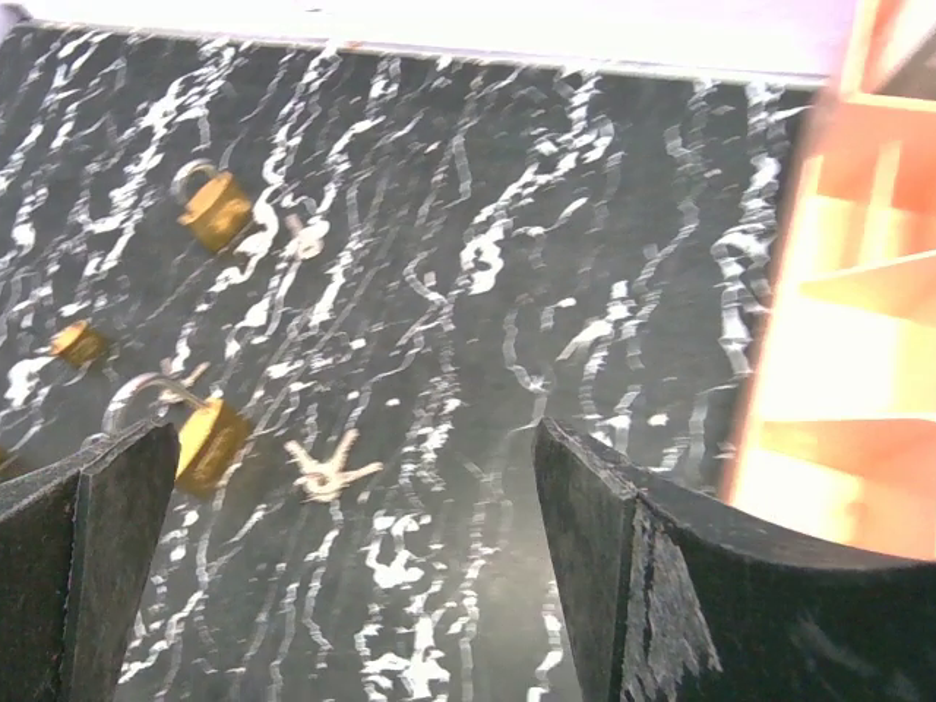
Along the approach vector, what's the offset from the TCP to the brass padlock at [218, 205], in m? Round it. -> Around 0.30 metres forward.
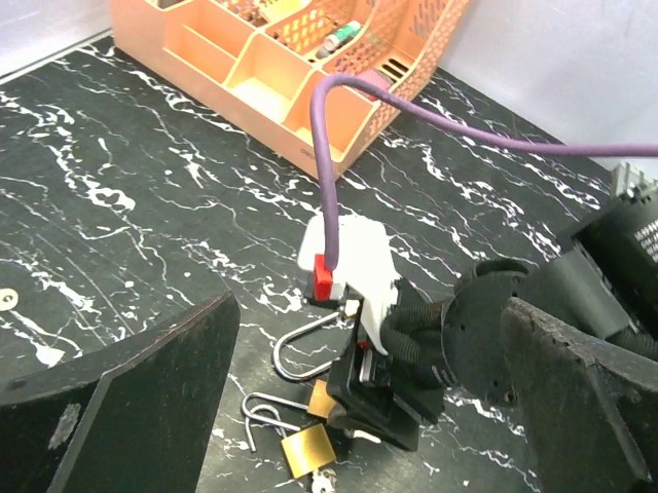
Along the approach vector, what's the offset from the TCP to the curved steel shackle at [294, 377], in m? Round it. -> Around 0.08 metres forward.
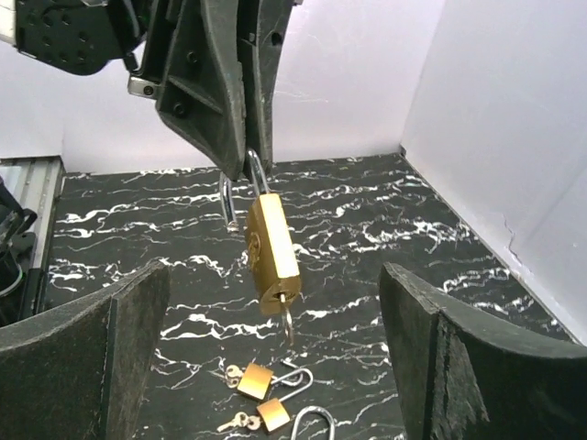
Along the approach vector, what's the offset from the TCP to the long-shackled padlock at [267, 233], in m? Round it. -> Around 0.02 metres forward.
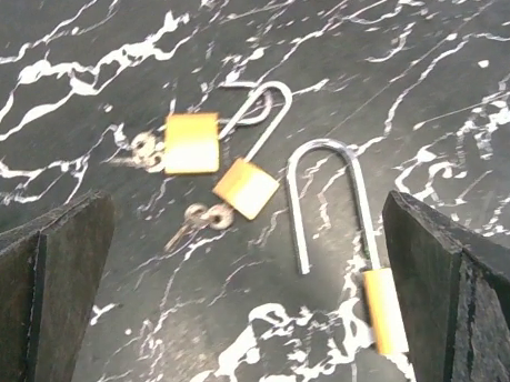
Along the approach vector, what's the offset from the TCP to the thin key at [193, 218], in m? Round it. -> Around 0.07 metres forward.
